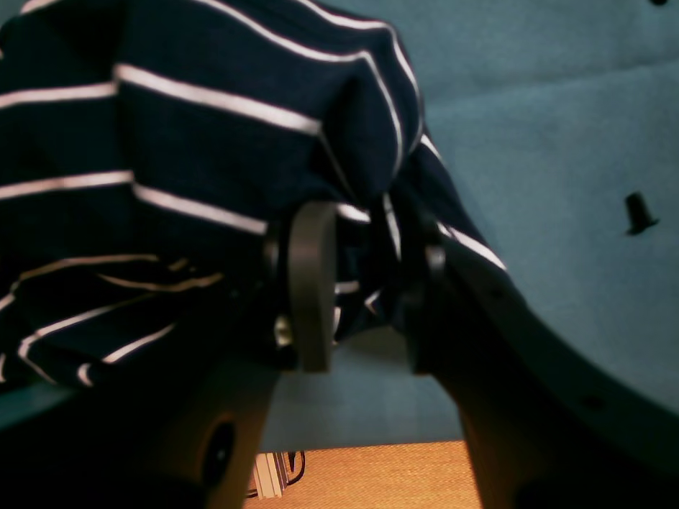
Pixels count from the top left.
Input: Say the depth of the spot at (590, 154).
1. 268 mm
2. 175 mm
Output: 2
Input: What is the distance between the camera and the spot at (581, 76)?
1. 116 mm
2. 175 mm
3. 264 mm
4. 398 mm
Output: 2
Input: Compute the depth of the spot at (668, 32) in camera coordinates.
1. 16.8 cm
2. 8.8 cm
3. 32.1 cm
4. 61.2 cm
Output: 1
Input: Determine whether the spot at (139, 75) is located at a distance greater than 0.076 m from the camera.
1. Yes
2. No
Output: 1
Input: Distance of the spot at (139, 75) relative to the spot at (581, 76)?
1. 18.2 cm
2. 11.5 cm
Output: 1
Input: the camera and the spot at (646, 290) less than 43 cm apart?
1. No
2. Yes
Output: 2
